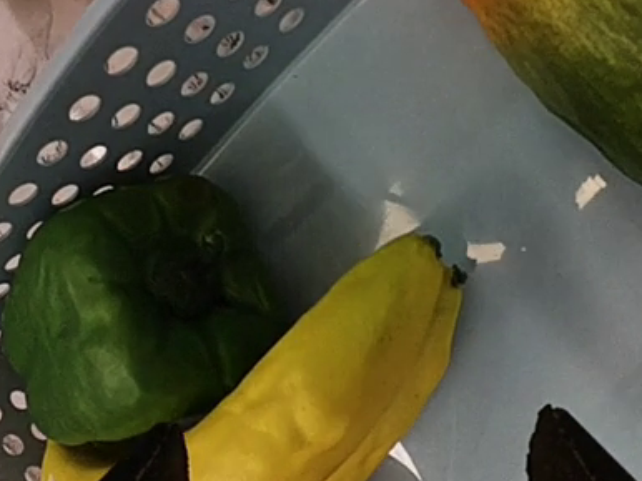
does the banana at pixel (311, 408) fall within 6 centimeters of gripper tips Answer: Yes.
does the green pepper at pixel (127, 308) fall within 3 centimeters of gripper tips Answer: No.
